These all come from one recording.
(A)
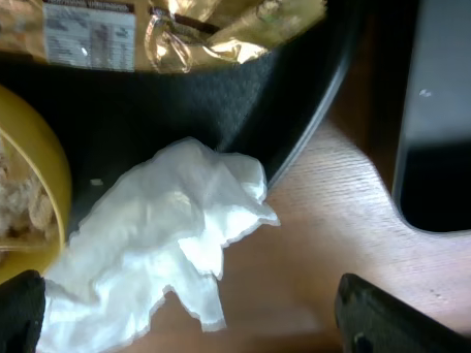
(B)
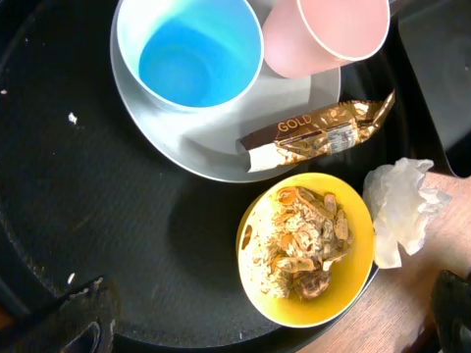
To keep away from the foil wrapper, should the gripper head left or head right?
left
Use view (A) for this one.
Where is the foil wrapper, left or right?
left
